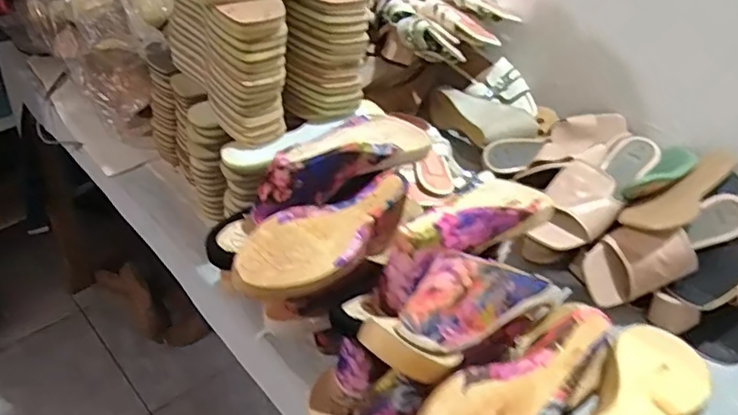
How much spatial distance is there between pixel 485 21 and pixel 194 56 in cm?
56.4

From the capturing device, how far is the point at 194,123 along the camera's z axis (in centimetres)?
79.8

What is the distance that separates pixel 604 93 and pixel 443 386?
2.478 ft

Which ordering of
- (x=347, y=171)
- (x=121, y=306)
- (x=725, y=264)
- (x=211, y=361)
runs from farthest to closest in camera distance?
(x=121, y=306), (x=211, y=361), (x=725, y=264), (x=347, y=171)

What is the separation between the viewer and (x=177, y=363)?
1.55m

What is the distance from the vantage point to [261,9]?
2.184ft

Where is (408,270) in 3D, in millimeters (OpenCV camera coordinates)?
(37, 60, 562)

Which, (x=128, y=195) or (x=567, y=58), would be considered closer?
(x=128, y=195)

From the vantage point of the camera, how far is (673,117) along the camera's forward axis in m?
0.99

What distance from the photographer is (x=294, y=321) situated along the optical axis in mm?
629

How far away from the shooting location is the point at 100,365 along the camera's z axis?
1575mm

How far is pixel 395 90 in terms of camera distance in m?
1.15

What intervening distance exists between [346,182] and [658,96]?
0.60 metres

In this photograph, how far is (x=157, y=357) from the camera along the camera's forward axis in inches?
61.94

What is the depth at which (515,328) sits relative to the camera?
1.941 feet

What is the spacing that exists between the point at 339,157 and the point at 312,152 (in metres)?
0.03

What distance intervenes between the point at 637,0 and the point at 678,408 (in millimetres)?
719

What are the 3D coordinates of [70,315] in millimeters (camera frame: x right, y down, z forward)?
(-866, 312, 1625)

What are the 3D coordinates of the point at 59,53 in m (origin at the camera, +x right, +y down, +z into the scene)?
(-0.584, -0.291, 1.084)

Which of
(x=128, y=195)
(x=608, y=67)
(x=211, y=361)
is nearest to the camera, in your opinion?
(x=128, y=195)

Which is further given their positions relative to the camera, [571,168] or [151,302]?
[151,302]

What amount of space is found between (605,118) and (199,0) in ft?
2.27

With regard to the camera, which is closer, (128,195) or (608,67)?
(128,195)
